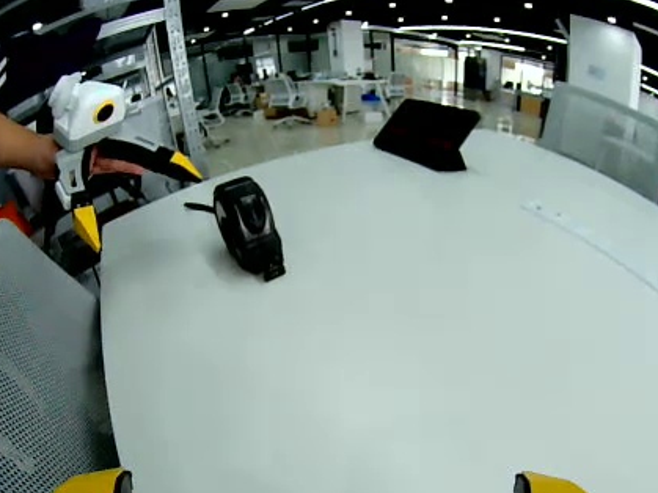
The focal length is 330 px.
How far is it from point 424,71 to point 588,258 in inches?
239.46

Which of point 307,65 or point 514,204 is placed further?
point 307,65

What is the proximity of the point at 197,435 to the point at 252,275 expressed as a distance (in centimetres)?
17.9

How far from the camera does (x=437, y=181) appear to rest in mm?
532

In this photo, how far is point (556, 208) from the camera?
1.499 ft

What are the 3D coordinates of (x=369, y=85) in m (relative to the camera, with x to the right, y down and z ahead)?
(0.631, -2.563, 4.786)

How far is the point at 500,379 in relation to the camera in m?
0.206

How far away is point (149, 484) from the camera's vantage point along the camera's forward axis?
14.7 centimetres

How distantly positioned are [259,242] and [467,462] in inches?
10.14

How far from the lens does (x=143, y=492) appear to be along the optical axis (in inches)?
5.54

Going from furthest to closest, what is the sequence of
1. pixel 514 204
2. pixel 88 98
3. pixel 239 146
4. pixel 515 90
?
1. pixel 515 90
2. pixel 239 146
3. pixel 514 204
4. pixel 88 98

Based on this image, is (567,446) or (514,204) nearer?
(567,446)

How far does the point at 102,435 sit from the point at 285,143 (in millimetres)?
3644

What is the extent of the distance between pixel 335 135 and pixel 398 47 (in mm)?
2961

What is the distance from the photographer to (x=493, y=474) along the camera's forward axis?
146 millimetres

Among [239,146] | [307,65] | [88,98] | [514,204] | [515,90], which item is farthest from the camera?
[307,65]

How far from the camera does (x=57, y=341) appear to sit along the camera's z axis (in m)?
0.220

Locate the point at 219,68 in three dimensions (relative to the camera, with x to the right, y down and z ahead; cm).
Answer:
(-183.9, -319.4, 499.3)

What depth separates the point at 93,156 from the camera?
29.9 centimetres

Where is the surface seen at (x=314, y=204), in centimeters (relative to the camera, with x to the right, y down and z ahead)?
(-2.0, -5.9, 46.6)

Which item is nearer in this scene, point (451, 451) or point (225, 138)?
point (451, 451)

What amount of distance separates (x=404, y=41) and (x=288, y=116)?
2706 mm

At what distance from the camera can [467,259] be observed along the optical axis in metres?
0.335
